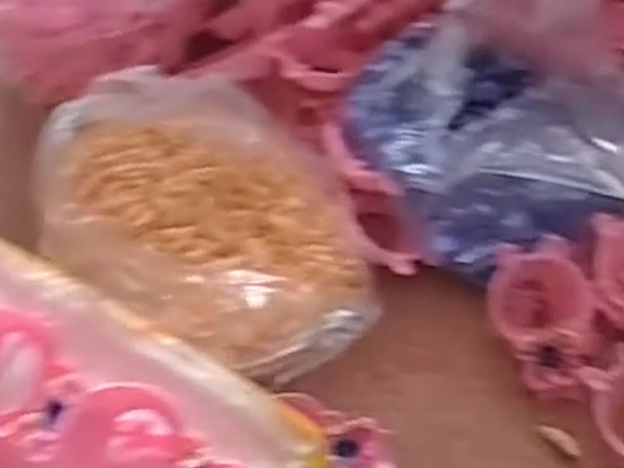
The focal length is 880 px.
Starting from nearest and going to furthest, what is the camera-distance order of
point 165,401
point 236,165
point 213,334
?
1. point 165,401
2. point 213,334
3. point 236,165

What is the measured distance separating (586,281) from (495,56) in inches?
6.46

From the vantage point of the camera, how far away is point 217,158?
597 millimetres

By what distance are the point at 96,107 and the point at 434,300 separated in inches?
9.97

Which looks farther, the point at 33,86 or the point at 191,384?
the point at 33,86

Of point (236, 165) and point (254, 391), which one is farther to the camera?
point (236, 165)

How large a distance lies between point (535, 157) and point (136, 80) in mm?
247

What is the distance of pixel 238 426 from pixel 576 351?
0.246 m

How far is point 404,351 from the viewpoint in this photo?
1.919ft

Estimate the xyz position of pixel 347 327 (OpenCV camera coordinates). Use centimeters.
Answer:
(2.1, 5.6, 53.8)

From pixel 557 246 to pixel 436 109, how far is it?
0.381 ft

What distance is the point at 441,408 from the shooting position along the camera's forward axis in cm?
57.9

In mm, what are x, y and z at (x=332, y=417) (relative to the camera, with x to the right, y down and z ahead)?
(12, 111, 543)

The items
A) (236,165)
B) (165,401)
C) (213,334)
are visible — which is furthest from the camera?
(236,165)

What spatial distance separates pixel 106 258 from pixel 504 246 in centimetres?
24.9

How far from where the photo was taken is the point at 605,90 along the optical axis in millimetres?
591

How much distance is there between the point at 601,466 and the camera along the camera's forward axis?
57.1cm

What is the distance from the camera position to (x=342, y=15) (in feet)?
2.003

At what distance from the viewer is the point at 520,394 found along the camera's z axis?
58.0cm

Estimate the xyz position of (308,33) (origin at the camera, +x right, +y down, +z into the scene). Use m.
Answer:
(-0.003, -0.144, 0.627)

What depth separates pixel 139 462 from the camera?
1.385 ft

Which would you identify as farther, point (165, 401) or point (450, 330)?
point (450, 330)

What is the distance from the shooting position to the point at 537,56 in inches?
23.85
